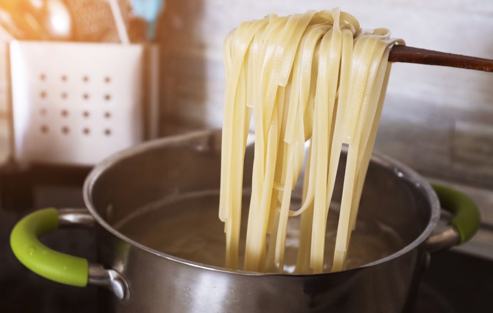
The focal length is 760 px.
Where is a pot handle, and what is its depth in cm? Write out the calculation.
Pixel: (60, 259)
Edge pixels: (17, 222), (128, 297)
Apparent span = √((128 - 17)² + (297 - 222)²) = 134 px
True span ≈ 7.7 cm
Distance from the camera = focal length · true span / apparent span = 760 · 7.7 / 134 = 43.7 cm
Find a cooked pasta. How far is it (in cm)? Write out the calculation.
Pixel: (290, 115)
Edge pixels: (272, 270), (321, 12)
Apparent span = √((321 - 272)² + (270 - 12)²) = 263 px
True span ≈ 15.3 cm
Distance from the camera = focal length · true span / apparent span = 760 · 15.3 / 263 = 44.2 cm
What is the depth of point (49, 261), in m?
0.434
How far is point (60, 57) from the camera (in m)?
0.625
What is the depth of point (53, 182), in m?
0.652
